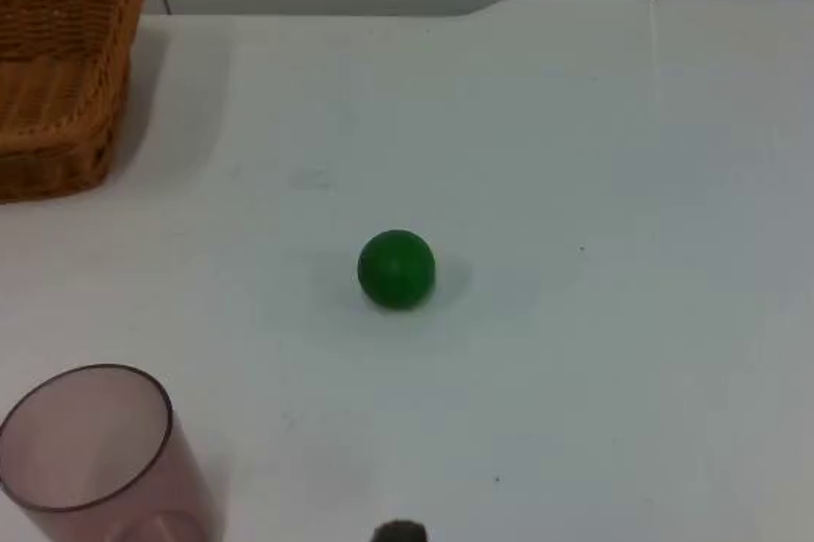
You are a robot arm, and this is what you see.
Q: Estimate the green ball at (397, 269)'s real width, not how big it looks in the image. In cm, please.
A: Close to 4cm.
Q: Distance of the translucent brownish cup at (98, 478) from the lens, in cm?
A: That's 41cm.
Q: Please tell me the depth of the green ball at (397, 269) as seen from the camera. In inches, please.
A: The depth is 20in.
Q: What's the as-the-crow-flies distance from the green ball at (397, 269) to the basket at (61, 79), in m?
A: Just about 0.35m.
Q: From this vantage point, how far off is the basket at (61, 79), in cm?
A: Approximately 68cm.
